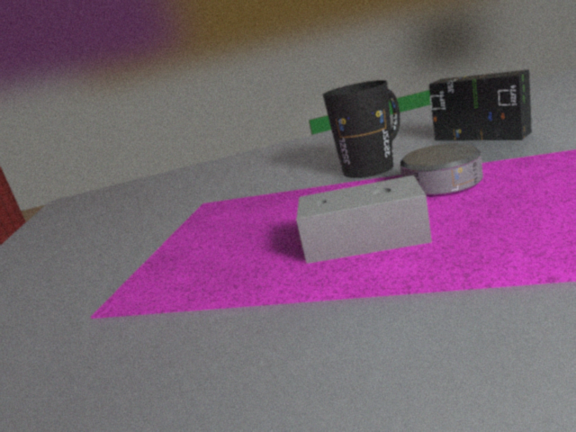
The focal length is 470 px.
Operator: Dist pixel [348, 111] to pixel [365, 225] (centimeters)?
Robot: 22.4 cm
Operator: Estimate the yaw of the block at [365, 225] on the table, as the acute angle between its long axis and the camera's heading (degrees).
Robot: 82 deg
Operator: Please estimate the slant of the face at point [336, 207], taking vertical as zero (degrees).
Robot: 88 deg
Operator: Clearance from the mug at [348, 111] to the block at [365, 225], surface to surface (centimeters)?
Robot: 15.9 cm
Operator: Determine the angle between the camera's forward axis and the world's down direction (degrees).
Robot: 70 deg
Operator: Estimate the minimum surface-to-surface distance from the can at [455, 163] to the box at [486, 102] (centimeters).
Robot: 12.5 cm
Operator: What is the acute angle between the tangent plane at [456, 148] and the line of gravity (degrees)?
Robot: 90 deg
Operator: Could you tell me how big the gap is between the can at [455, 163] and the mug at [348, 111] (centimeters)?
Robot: 5.7 cm
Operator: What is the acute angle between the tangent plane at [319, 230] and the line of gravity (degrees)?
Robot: 0 deg
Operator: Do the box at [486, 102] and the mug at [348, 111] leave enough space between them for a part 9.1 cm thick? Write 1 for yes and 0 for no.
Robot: 0
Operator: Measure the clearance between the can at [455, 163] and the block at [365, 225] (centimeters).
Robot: 4.9 cm
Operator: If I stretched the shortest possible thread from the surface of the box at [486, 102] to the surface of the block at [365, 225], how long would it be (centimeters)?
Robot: 25.7 cm
